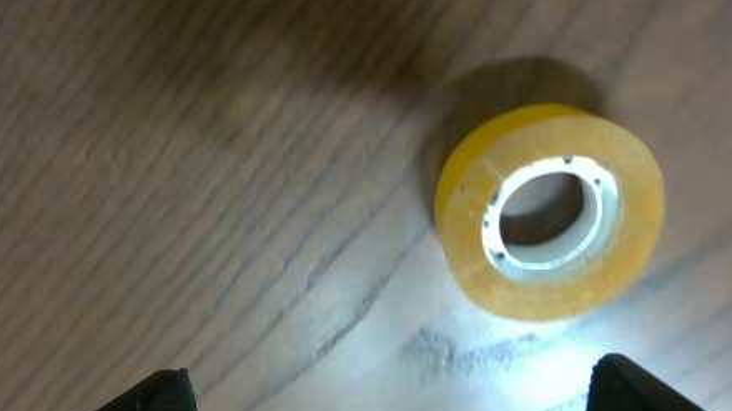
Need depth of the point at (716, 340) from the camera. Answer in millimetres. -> about 163 millimetres
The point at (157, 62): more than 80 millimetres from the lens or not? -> yep
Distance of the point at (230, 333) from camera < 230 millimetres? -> yep
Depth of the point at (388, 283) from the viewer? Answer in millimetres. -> about 157 millimetres
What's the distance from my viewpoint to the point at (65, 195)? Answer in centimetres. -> about 15.0 centimetres
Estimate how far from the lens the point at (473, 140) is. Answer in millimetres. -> about 139 millimetres
